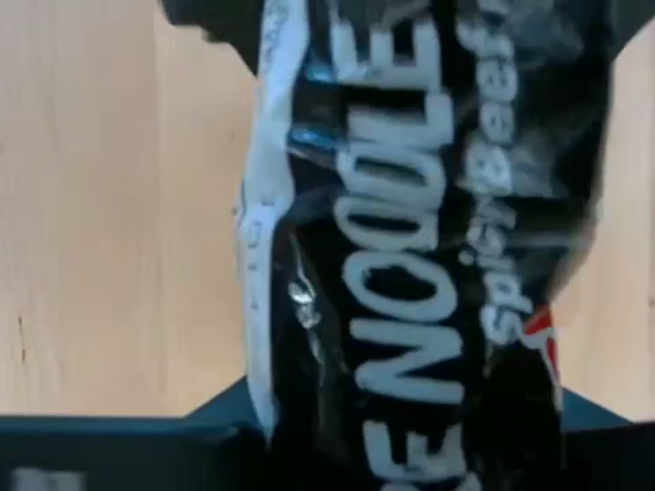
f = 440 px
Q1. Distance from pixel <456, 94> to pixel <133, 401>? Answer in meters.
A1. about 0.211 m

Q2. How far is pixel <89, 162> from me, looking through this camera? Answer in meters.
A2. about 0.206 m

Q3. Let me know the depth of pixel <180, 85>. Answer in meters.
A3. about 0.204 m

